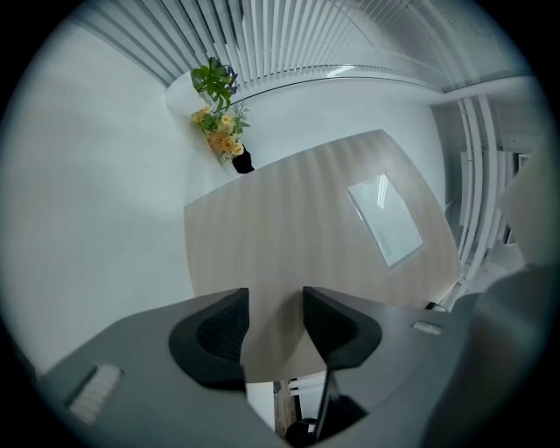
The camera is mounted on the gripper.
**Question:** Calculate the distance from the spot at pixel x=319, y=117 to the spot at pixel x=266, y=143. Report lengths in centimetres. Answer in JSON.
**Answer:** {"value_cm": 34.9}

**Question:** Measure how much further back the spot at pixel x=266, y=143 is relative to the spot at pixel x=228, y=106. Report lengths in centimetres. Answer in JSON.
**Answer:** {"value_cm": 43.9}

**Question:** What depth would a depth sensor at the camera report for the spot at pixel x=342, y=127? Report lengths in centimetres. Answer in JSON.
**Answer:** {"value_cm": 64.9}

**Question:** Estimate depth: the spot at pixel x=298, y=110. Report lengths in centimetres. Answer in JSON.
**Answer:** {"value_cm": 60.0}

**Question:** What's the camera depth reading for the spot at pixel x=319, y=117? Report lengths in centimetres. Answer in JSON.
**Answer:** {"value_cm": 62.6}

**Question:** depth of the spot at pixel x=266, y=141
Report lengths in centimetres. Answer in JSON.
**Answer:** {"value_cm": 65.8}

**Question:** What's the z-distance of the spot at pixel x=343, y=133 from the camera? Report lengths in centimetres. Answer in JSON.
**Answer:** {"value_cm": 66.3}

